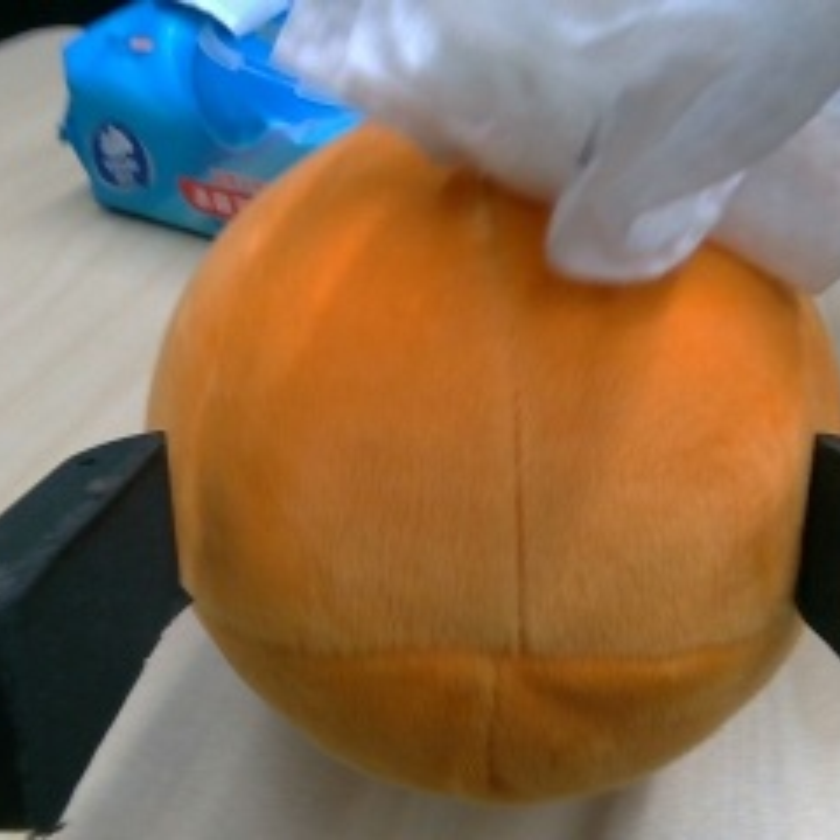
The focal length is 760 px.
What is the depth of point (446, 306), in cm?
8.1
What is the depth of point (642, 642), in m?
0.083
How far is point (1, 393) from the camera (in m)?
0.249
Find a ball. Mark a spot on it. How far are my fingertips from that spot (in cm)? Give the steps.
Where the fingertips would meet: pixel (480, 471), depth: about 11.4 cm
Ball: pixel (477, 491), depth: about 7.9 cm
Forward = object depth - fingertip depth = 7.9 - 11.4 = -3.5 cm
Right of the fingertips: about -0.3 cm
Down from the fingertips: about 0.0 cm
Straight-line distance = sqrt(forward^2 + right^2 + down^2) = sqrt((-3.5)^2 + (-0.3)^2 + 0.0^2) = 3.5 cm
